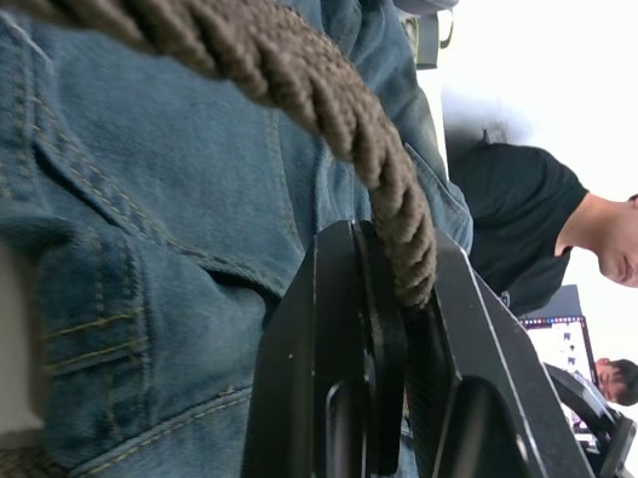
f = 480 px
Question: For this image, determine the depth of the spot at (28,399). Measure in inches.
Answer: 4.9

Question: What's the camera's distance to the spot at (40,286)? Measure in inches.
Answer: 4.9

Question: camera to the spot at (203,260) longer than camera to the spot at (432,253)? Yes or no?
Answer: Yes.

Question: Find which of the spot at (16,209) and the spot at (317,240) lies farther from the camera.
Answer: spot at (16,209)

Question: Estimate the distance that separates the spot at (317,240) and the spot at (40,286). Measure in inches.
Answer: 3.4

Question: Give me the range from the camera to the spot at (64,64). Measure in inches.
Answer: 5.4

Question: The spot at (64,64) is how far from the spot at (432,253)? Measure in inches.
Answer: 4.9

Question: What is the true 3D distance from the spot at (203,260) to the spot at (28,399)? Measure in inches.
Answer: 2.6

